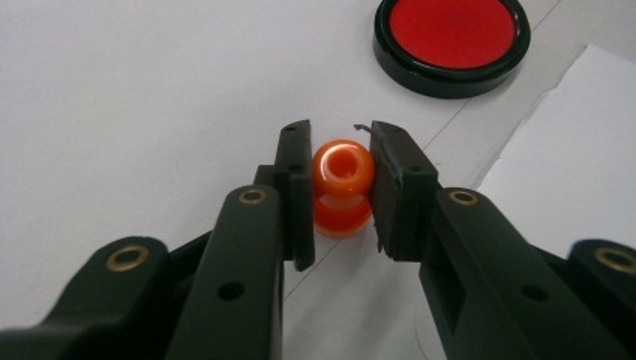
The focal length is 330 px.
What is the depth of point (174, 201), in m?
0.131
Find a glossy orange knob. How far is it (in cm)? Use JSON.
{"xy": [342, 165], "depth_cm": 10.6}
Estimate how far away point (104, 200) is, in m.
0.133
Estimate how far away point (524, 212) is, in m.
0.121
